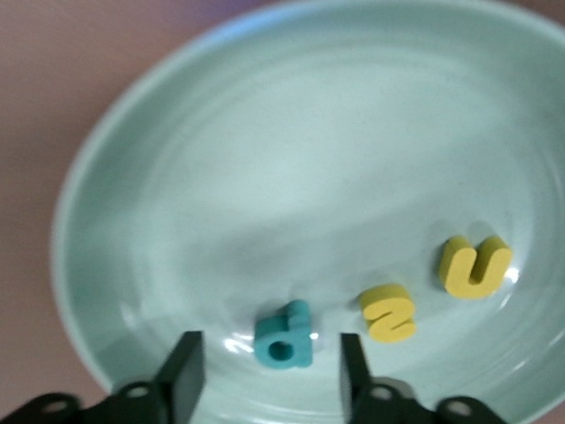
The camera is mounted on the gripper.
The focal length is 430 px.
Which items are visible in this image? A pale green dish, two yellow letter-shaped pieces, a teal letter-shaped piece and a black two-jawed gripper are visible.
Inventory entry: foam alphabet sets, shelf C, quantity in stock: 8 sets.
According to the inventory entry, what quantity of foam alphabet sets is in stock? 8 sets
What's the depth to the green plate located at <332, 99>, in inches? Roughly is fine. Estimated at 5 inches.
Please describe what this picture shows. The picture shows a pale green oval dish on a brownish surface, holding two yellow letter-shaped pieces and one teal piece, with the black jaws of a gripper at the lower edge.
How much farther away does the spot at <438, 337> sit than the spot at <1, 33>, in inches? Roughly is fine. 2 inches behind.
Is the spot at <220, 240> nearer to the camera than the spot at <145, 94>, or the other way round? The spot at <145, 94>, I think.
